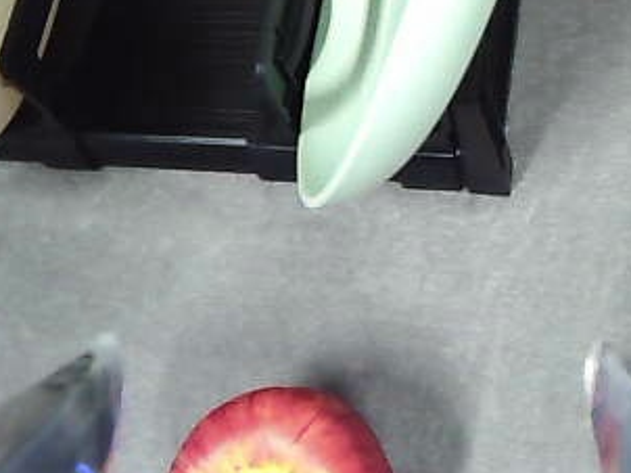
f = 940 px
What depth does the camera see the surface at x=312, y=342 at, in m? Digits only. 0.357
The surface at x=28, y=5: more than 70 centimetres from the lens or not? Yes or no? No
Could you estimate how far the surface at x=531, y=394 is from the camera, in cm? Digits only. 32.7
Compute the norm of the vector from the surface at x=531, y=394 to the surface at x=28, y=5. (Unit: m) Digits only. 0.231
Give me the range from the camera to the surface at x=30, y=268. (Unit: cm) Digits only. 40.6
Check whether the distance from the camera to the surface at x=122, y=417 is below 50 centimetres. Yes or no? Yes
